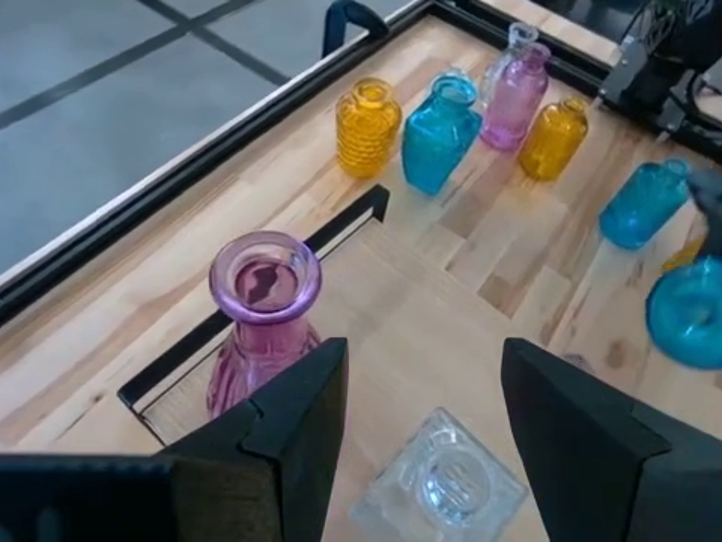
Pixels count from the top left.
Is the amber-yellow vase near [370, 112] at a distance of less than 30 cm from the tips of the gripper fingers?
No.
Within 2.7 cm, is the end effector aimed at the flared lip near [229, 303]?
No.
If the gripper moves 2 cm in the direction it points, is it still short of the flared lip near [229, 303], or not?
Yes.
